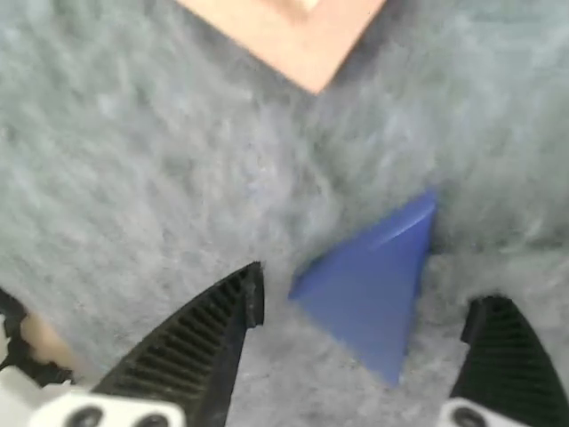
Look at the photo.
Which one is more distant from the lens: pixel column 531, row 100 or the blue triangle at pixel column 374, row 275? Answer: My answer is the blue triangle at pixel column 374, row 275.
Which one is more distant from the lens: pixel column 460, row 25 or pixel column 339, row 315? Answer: My answer is pixel column 339, row 315.
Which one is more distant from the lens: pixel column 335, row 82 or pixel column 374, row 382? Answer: My answer is pixel column 374, row 382.
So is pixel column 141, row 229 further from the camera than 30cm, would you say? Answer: no
